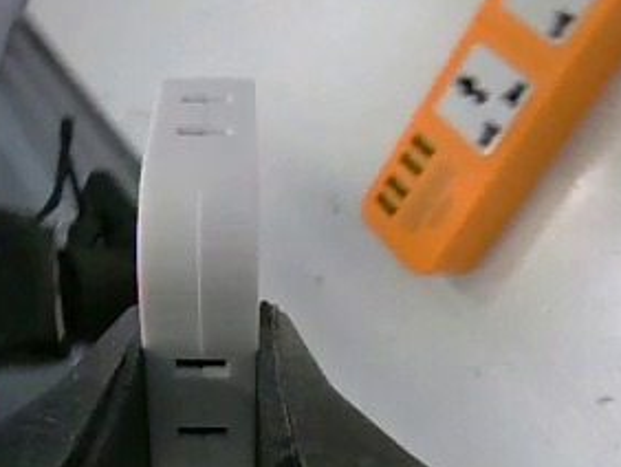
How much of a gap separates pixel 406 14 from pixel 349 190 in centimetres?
9.1

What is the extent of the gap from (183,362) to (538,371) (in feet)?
0.89

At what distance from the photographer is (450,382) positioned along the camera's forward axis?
39.9 cm

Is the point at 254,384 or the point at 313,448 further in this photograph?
the point at 254,384

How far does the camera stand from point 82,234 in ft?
1.98

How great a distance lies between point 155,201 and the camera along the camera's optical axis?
11.7cm

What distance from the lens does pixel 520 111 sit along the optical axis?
1.107 ft

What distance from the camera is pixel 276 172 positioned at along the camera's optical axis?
485 millimetres

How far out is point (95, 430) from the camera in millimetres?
96

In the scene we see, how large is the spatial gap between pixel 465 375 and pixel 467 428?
0.02 m

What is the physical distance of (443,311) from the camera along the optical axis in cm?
40.1

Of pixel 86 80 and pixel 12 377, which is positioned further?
pixel 12 377

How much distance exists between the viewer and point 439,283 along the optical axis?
40.3 cm

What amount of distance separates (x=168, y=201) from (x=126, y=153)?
490 mm

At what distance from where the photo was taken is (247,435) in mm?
132

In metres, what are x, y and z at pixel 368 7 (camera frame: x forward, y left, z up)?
(0.434, -0.028, 0.113)

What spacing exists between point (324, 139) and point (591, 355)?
177 mm

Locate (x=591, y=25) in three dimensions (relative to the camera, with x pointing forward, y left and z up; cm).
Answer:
(31.6, -9.9, 7.4)

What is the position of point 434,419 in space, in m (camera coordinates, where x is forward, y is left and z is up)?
(0.406, -0.056, -0.085)

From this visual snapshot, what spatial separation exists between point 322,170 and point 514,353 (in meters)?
0.14

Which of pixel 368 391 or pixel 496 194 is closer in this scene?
pixel 496 194

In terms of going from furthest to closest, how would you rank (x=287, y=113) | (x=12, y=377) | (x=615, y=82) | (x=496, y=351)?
(x=12, y=377) > (x=287, y=113) > (x=496, y=351) > (x=615, y=82)

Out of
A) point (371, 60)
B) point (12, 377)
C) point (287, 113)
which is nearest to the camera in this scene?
point (371, 60)
